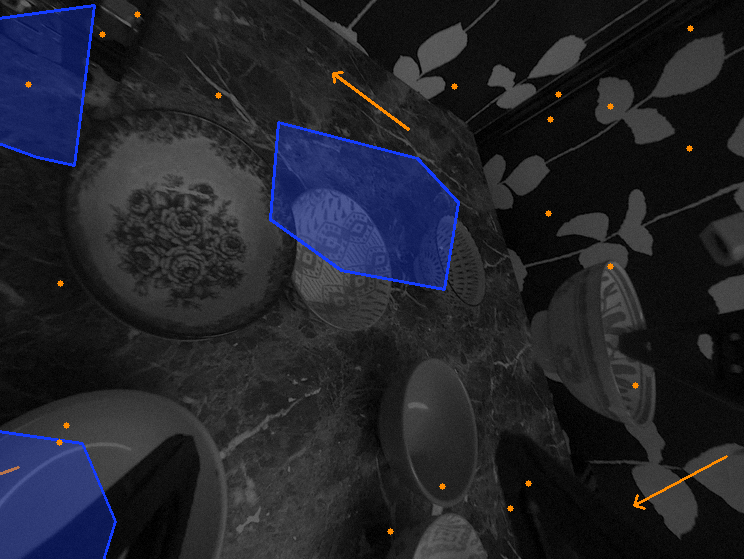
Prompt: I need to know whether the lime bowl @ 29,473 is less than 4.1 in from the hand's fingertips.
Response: no

